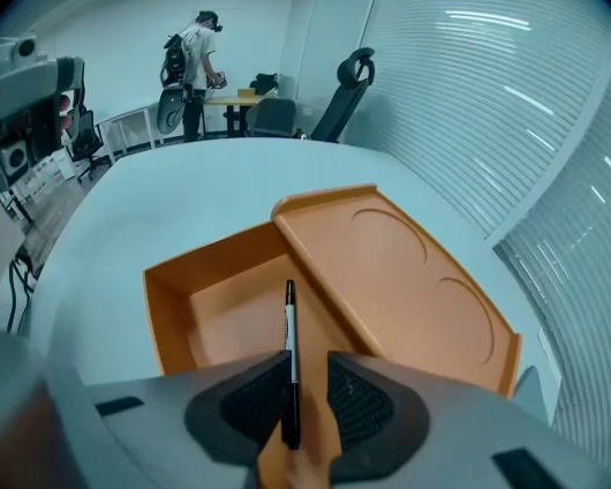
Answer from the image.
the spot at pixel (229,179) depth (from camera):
0.327 meters.
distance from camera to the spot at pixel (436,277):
0.140 meters.
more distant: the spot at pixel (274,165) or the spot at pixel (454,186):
The spot at pixel (454,186).
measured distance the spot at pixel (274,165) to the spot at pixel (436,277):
0.391 meters.
